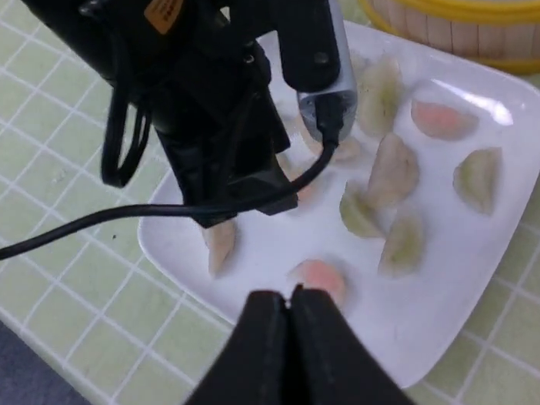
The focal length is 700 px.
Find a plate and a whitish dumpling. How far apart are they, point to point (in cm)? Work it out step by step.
Plate: at (408, 312), depth ≈ 45.4 cm
Whitish dumpling: at (476, 172), depth ≈ 47.4 cm
Gap in the image plane ≈ 10.4 cm
Depth gap = 47.4 - 45.4 = 2.0 cm
Straight-line distance = sqrt(gap in the image plane^2 + depth gap^2) = sqrt(10.4^2 + 2.0^2) = 10.6 cm
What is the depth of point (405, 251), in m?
0.465
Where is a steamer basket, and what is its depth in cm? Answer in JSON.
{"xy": [535, 35], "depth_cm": 47.1}
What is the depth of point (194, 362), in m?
0.481
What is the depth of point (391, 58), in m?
0.524
